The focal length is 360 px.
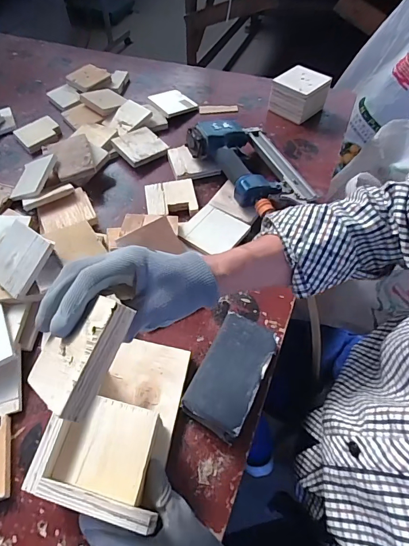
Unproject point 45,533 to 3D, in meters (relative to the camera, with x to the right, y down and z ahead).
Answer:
(-0.175, 0.277, 0.416)

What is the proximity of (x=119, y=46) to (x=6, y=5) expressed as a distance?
2.818ft

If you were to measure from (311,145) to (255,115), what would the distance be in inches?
6.15

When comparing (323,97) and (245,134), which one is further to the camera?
(323,97)

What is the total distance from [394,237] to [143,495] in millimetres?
360

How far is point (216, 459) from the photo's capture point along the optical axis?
454 mm

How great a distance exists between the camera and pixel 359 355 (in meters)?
0.468

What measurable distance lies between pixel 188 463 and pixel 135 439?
85 mm

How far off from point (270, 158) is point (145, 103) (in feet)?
1.153

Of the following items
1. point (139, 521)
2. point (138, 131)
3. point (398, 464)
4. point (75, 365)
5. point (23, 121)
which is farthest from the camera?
point (23, 121)

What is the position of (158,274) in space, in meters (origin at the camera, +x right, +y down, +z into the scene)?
(-0.042, -0.001, 0.321)

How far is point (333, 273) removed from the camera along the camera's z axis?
0.384 meters

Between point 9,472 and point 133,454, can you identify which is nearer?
point 133,454

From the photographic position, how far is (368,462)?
1.080 ft

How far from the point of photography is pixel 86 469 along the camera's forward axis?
0.388m

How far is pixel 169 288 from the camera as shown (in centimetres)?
32.2

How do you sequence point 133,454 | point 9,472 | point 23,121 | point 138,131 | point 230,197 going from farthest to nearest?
point 23,121 > point 138,131 > point 230,197 > point 9,472 > point 133,454

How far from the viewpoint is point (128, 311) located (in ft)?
0.930

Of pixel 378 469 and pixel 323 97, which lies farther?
pixel 323 97

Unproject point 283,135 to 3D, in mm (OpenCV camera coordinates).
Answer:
(166, -299, 765)

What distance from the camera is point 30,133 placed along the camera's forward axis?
75.1cm

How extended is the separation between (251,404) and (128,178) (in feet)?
1.546

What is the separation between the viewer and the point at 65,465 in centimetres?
38.8
